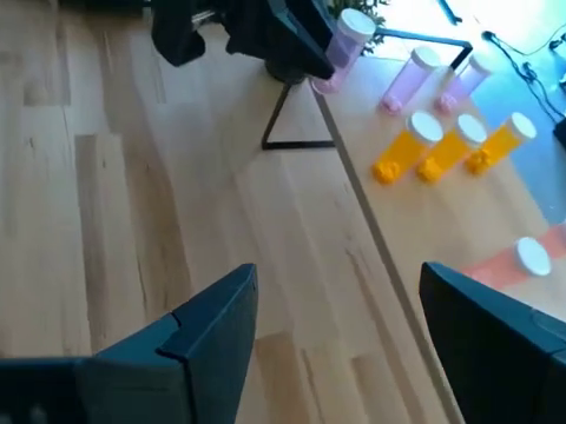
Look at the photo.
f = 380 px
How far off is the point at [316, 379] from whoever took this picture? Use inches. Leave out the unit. 14
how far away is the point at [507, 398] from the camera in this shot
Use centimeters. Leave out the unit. 7
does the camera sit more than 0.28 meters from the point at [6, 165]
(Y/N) Y
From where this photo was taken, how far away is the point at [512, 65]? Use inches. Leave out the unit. 106
